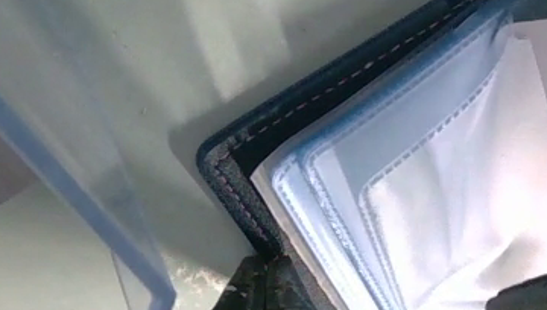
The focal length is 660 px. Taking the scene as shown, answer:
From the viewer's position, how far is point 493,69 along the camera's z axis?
135mm

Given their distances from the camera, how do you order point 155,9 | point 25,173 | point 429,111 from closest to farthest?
point 25,173, point 155,9, point 429,111

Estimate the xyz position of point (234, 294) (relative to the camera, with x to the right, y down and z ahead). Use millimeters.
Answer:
(-7, 25, 116)

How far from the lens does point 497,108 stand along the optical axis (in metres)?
0.139

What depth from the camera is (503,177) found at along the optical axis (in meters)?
0.149

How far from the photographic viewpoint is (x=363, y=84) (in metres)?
0.130

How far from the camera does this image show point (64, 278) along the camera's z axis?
0.132 meters

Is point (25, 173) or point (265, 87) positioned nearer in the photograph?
point (25, 173)

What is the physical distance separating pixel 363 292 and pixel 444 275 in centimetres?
2.1

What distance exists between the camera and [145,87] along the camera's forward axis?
0.117m

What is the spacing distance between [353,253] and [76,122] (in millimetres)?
65

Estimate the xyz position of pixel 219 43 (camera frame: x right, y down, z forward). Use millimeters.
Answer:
(-10, -20, 118)

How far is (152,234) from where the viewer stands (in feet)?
0.441

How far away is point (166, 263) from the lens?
14.0cm

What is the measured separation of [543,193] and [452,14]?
2.04 inches

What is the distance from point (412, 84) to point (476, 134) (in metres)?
0.022

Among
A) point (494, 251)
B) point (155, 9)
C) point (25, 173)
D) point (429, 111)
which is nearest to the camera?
point (25, 173)

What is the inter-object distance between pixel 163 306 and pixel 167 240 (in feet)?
0.060

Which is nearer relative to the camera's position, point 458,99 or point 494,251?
point 458,99

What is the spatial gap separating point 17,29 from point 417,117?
2.99 inches

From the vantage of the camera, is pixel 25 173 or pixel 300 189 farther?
pixel 300 189

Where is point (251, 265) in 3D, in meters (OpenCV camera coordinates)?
(-0.005, 0.023, 0.137)

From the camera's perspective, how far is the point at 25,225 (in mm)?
122
